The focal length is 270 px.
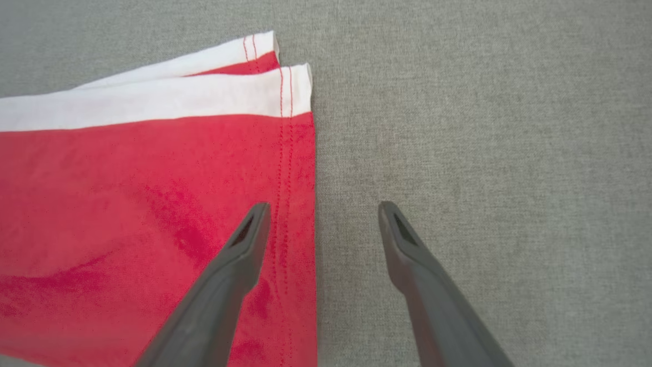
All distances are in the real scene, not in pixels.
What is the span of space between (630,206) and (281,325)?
168 mm

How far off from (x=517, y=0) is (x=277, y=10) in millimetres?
139

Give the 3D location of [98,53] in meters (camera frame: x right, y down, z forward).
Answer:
(-0.153, -0.088, 0.179)

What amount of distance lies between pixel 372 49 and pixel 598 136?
0.12m

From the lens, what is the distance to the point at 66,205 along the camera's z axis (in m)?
0.14

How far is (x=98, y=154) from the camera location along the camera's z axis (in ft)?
0.47

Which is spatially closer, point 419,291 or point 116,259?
point 419,291

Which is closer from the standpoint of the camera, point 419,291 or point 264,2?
point 419,291

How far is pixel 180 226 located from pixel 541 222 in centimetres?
16.8

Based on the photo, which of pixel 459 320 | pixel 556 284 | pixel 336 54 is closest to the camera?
pixel 459 320

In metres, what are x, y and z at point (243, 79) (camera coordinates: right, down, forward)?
(-0.042, -0.053, 0.139)

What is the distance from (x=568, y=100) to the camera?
12.9cm

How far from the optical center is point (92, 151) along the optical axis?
5.70 inches

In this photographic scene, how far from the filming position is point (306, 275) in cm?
12.3

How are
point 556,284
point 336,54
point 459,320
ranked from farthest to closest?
1. point 336,54
2. point 556,284
3. point 459,320

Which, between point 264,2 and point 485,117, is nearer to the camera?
point 485,117

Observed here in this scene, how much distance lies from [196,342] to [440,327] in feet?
0.18

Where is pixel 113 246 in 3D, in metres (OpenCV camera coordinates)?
(-0.103, 0.030, 0.132)

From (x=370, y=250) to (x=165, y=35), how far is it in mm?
184

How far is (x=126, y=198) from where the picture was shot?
0.14 meters

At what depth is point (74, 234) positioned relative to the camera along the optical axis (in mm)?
134

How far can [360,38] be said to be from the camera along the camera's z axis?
0.15 metres

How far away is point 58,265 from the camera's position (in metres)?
0.13
